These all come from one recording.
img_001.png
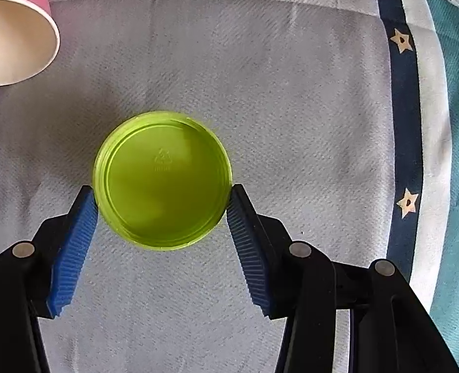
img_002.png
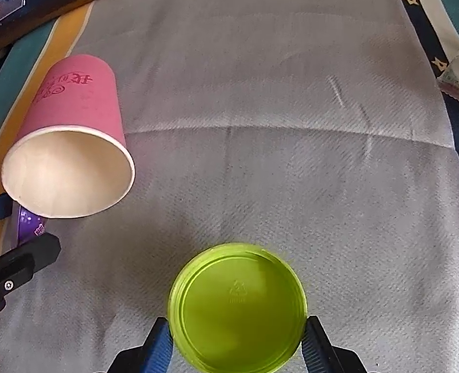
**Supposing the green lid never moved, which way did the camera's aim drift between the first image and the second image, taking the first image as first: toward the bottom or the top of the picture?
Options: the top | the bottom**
the top

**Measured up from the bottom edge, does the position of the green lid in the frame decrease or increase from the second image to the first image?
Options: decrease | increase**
increase

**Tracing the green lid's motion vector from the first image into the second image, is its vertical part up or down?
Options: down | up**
down

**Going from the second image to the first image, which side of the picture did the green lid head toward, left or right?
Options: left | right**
left

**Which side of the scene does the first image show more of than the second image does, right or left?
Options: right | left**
right

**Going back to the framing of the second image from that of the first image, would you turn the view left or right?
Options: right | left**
left

